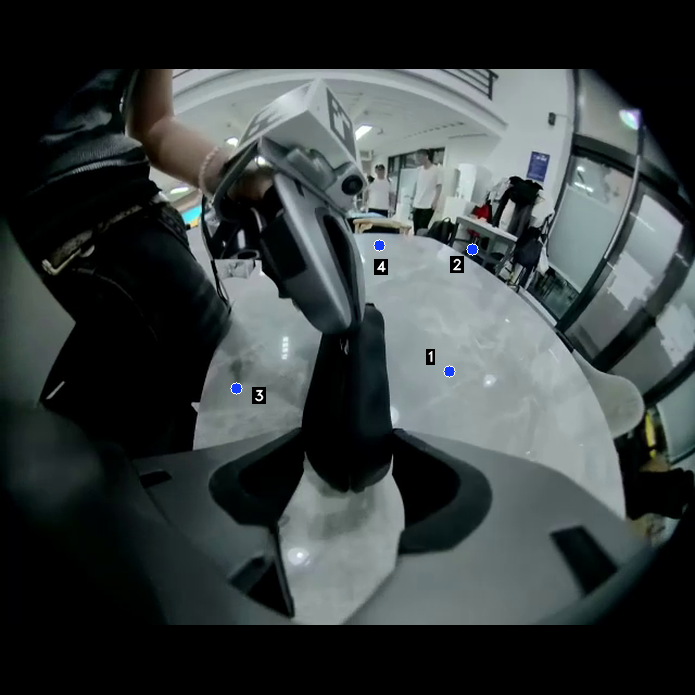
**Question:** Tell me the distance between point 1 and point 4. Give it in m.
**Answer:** 0.439

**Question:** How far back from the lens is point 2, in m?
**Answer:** 1.452

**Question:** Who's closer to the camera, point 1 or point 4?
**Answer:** point 1

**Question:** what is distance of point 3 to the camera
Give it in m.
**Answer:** 0.158

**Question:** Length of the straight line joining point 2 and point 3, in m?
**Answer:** 2.398

